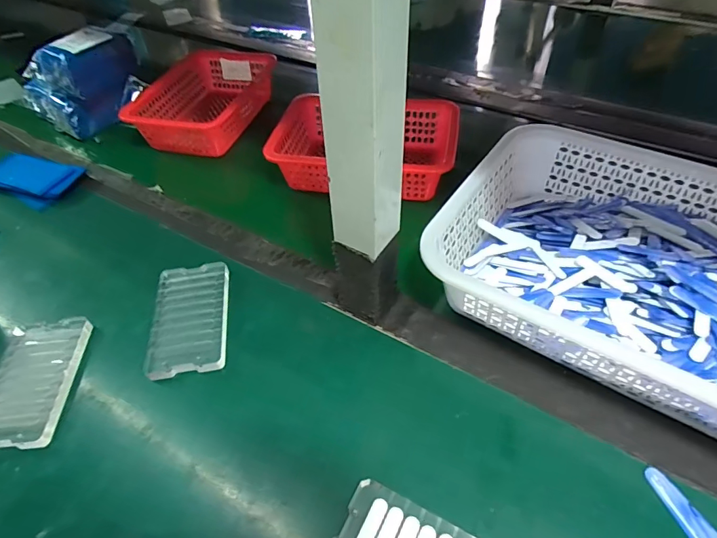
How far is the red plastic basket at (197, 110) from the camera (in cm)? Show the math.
Opposite edges: (155, 149), (272, 54)
Physical span ≈ 23.3 cm
Span in pixels = sqrt((272 - 155)^2 + (149 - 54)^2) = 151 px
Focal length ≈ 450 px
Depth = focal length * physical span / span in pixels = 450 * 23.3 / 151 = 69.4 cm
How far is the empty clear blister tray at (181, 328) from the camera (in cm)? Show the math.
Opposite edges: (184, 268), (184, 373)
Physical span ≈ 10.2 cm
Span in pixels = 373 - 268 = 105 px
Depth = focal length * physical span / span in pixels = 450 * 10.2 / 105 = 43.7 cm
